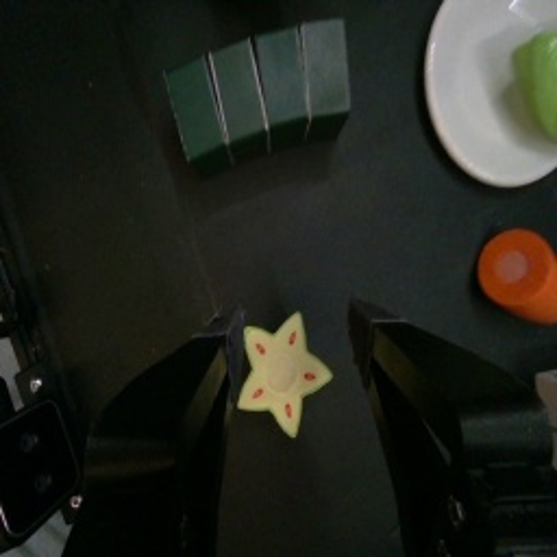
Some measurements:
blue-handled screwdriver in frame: Nope.
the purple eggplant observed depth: Not in this picture.
